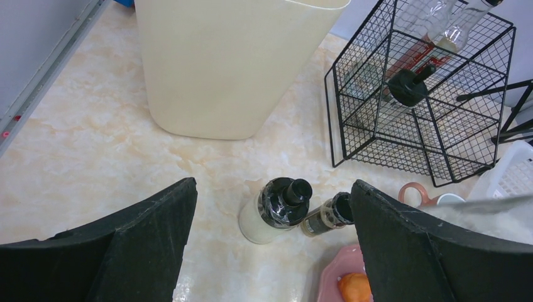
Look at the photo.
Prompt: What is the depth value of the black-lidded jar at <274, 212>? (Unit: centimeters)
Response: 29.8 centimeters

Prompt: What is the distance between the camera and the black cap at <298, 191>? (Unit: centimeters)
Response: 28.2 centimeters

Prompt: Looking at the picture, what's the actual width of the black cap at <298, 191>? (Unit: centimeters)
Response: 3.2 centimeters

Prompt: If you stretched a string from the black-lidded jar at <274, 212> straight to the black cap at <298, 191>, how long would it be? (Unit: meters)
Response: 0.038 meters

